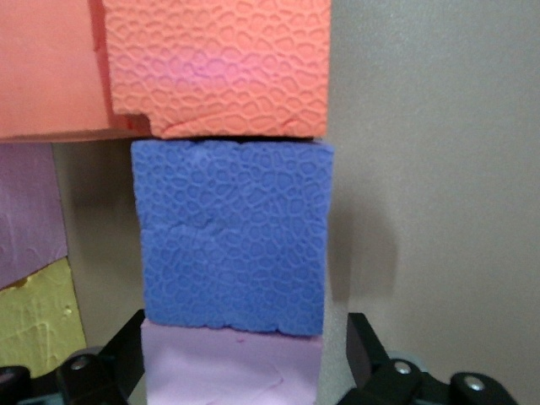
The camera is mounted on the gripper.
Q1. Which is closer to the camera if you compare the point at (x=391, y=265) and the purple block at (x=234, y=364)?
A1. Looks like the purple block at (x=234, y=364).

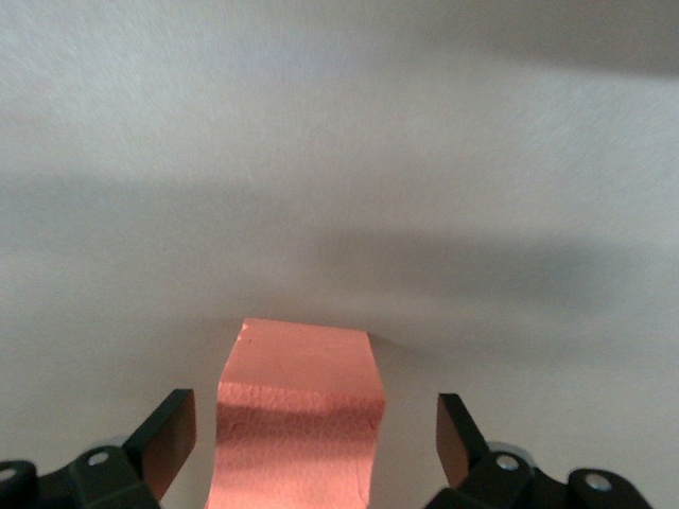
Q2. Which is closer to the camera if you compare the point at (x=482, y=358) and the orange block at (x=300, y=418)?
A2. Looks like the orange block at (x=300, y=418).

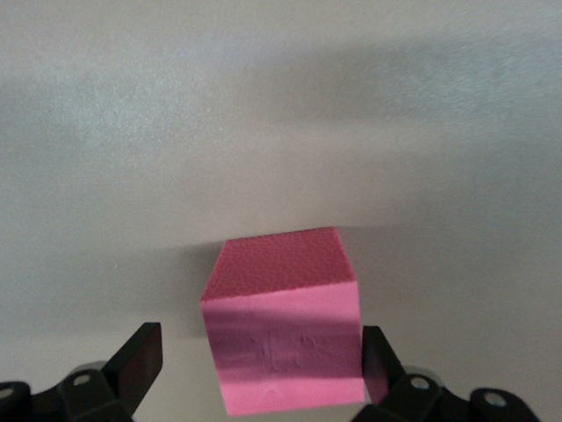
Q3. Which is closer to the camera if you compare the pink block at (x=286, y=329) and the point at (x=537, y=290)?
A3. Looks like the pink block at (x=286, y=329).

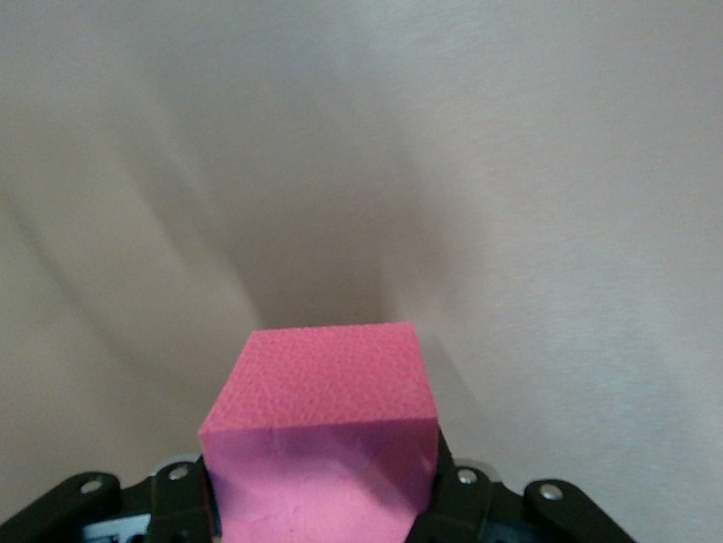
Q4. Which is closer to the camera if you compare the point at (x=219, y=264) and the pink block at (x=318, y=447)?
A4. Looks like the pink block at (x=318, y=447).

